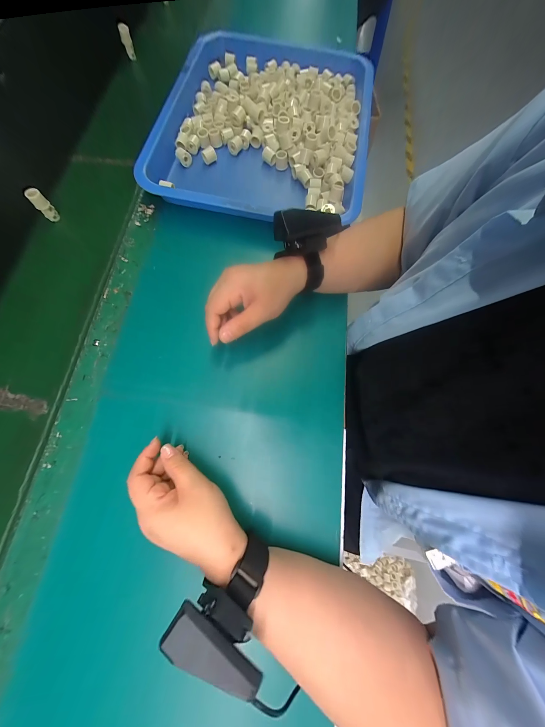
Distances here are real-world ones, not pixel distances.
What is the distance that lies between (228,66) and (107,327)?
583 mm

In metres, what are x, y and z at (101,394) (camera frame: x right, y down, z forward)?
(-0.209, 0.037, 0.281)

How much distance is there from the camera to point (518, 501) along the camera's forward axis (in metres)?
0.146

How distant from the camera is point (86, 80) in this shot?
64.2 cm

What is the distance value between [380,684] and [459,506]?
0.469 feet

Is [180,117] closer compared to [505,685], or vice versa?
[505,685]

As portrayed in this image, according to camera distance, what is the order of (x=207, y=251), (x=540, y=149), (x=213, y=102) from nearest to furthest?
(x=540, y=149) → (x=207, y=251) → (x=213, y=102)

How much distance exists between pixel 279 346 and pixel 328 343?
0.252ft

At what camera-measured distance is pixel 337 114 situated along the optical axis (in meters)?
0.409

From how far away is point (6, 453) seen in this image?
73.7 cm

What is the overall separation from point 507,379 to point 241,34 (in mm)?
838

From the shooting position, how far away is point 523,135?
0.158 m

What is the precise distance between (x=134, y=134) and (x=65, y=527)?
3.484ft

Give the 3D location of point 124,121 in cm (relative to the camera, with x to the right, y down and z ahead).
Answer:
(-45.1, -74.0, 70.3)

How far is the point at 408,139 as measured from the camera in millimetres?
1720

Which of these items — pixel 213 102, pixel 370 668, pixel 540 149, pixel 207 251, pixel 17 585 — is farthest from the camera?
pixel 213 102

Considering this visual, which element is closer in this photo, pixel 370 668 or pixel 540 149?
pixel 540 149

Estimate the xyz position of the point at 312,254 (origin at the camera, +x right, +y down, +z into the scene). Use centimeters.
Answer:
(4.5, -12.1, 25.5)

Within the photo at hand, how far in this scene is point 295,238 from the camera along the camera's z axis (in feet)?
0.782

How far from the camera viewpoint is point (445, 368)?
18.7 centimetres

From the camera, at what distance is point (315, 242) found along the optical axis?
0.814 feet

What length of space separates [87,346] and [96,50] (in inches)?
30.42

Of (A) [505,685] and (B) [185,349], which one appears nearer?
(A) [505,685]
